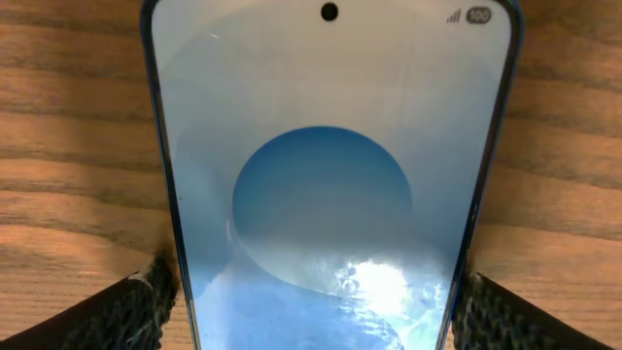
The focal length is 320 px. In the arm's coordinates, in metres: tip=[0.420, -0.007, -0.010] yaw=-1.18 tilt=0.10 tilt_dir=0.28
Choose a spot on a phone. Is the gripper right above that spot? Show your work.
Phone: at (328, 101)
Spot straight below the gripper: (310, 287)
Error right in the picture ~ 0.003 m
Error up in the picture ~ 0.056 m
Picture right, in the arm's axes = (cos(yaw), sin(yaw)) = (cos(-1.18), sin(-1.18)) = (0.381, -0.925)
Picture up, in the arm's axes = (-sin(yaw), cos(yaw)) = (0.925, 0.381)
Move = error right * picture right + error up * picture up = 0.003 * (0.381, -0.925) + 0.056 * (0.925, 0.381) = (0.053, 0.019) m
Target = tip + move = (0.420, -0.007) + (0.053, 0.019) = (0.473, 0.012) m
Length of the move = sqrt(0.053**2 + 0.019**2) = 0.056 m
Lined up (within 0.02 m)? 0.056 >= 0.02, so no
